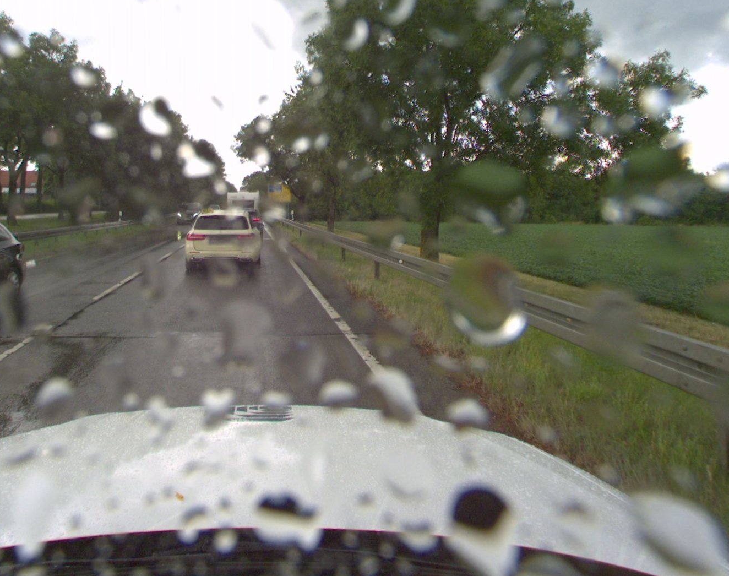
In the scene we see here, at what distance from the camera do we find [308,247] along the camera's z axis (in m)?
18.6

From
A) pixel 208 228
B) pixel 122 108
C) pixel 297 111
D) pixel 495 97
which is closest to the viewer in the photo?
pixel 208 228

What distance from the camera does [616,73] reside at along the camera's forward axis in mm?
13386

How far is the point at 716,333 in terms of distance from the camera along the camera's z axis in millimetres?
13264

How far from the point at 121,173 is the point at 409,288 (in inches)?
1441

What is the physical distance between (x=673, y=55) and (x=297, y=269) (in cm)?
1136

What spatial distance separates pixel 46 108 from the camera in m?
27.8

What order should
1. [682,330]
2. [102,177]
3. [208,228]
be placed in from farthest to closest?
1. [102,177]
2. [682,330]
3. [208,228]

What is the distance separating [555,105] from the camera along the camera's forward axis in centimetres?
1234

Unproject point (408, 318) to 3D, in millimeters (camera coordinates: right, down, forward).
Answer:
(470, 363, 7346)

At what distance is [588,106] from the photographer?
1354cm

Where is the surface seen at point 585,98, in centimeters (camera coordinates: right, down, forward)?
(439, -392, 1195)

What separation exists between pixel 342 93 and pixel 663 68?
8.32m

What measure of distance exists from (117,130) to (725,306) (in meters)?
37.9

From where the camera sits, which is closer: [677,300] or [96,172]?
[677,300]

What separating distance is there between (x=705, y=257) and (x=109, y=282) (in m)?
30.9

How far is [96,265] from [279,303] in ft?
23.1

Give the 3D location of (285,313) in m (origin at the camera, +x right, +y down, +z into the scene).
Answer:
(-1.19, 0.36, 7.76)

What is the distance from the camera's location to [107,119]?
3525 centimetres

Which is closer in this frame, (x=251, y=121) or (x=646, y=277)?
(x=646, y=277)

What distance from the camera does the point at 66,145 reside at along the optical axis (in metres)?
37.9

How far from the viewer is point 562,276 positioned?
22397 mm

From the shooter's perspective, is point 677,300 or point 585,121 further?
point 677,300
